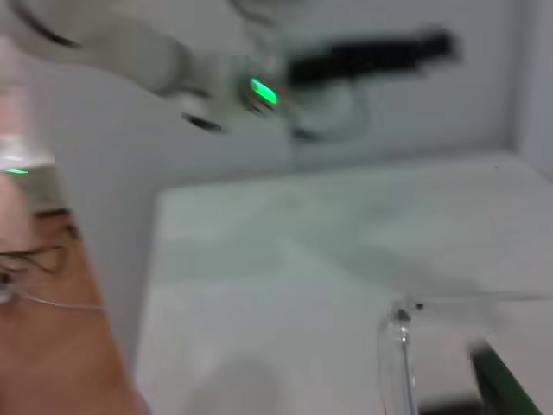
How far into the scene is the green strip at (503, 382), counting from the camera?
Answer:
Roughly 15.1 inches.
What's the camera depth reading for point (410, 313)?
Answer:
22.1 inches from the camera.
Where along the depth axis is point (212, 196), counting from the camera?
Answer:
30.9 inches from the camera.
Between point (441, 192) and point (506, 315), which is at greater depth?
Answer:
Point (441, 192), I'd say.
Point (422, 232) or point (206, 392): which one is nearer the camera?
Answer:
I'd say point (206, 392).
